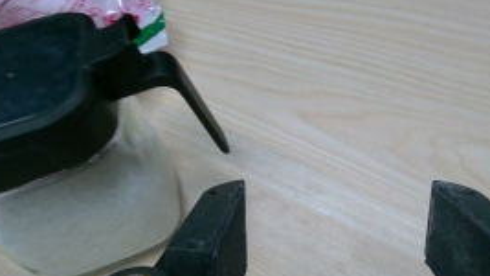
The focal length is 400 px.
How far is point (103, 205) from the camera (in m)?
0.16
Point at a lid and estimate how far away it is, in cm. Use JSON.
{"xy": [19, 87], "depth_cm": 13.2}
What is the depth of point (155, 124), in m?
0.25
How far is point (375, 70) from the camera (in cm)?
25.2
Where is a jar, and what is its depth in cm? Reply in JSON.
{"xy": [43, 164], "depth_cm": 13.0}
